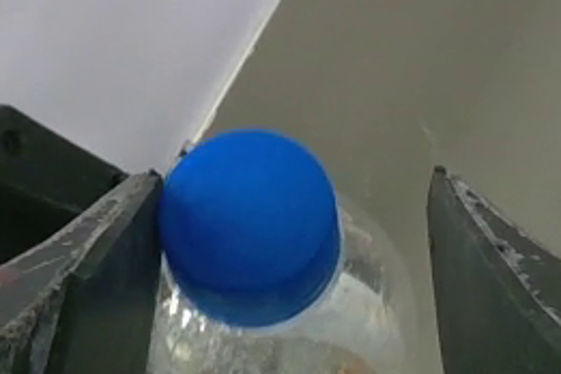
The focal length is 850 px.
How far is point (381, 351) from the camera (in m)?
0.19
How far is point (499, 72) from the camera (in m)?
0.61
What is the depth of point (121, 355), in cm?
10.7
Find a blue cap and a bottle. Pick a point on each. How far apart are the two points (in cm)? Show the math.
Blue cap: at (248, 203), depth ~ 13.7 cm
Bottle: at (306, 289), depth ~ 13.7 cm
Difference in the image plane ~ 1.7 cm
Depth difference = 13.7 - 13.7 = 0.0 cm
Distance = sqrt(difference in the image plane**2 + depth difference**2) = sqrt(1.7**2 + 0.0**2) = 1.7 cm
